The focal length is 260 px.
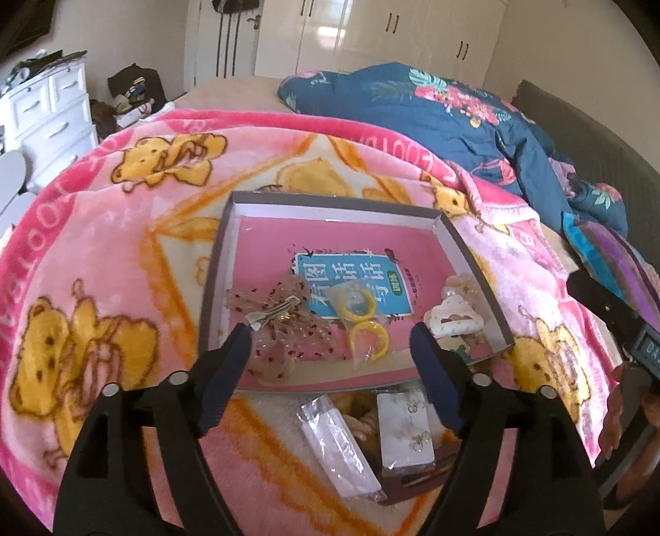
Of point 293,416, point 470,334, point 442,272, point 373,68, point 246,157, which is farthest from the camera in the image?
point 373,68

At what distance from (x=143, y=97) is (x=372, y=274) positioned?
2007mm

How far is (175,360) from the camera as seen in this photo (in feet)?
0.602

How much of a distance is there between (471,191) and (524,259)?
0.169 meters

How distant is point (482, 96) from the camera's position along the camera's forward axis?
2.535ft

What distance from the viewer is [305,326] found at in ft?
0.670

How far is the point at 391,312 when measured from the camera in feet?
0.859

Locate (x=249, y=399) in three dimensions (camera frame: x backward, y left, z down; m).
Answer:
(-0.179, 0.064, 0.106)

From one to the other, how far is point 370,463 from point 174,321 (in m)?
0.209

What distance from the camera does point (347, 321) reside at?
9.07 inches

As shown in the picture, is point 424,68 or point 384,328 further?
point 424,68

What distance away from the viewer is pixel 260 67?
180.8cm

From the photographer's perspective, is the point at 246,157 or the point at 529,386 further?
the point at 246,157

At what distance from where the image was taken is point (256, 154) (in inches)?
16.91

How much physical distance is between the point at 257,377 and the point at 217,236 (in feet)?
0.455

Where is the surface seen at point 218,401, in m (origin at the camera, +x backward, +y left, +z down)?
(-0.070, 0.036, 0.043)

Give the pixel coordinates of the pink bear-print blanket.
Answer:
[100,256]

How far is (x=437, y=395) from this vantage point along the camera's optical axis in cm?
7.7
